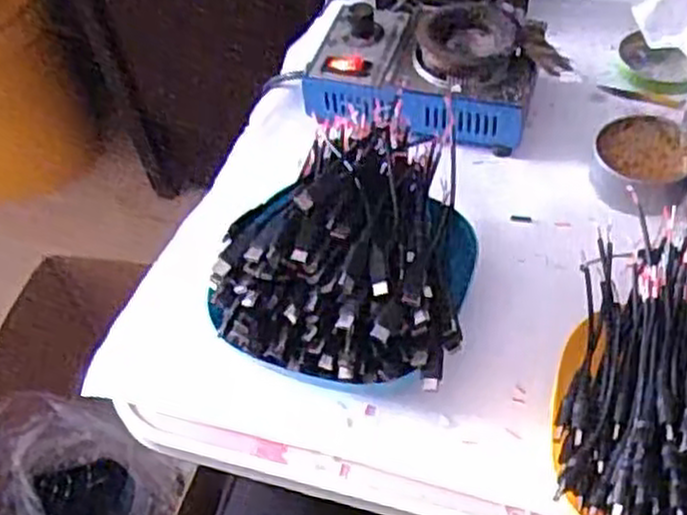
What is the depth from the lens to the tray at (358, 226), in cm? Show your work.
Opposite edges: (350, 112), (350, 384)
True span across the view: about 15.4 cm
Apparent span = 384 - 112 = 272 px
Focal length: about 800 px
Depth = focal length * true span / apparent span = 800 * 15.4 / 272 = 45.3 cm
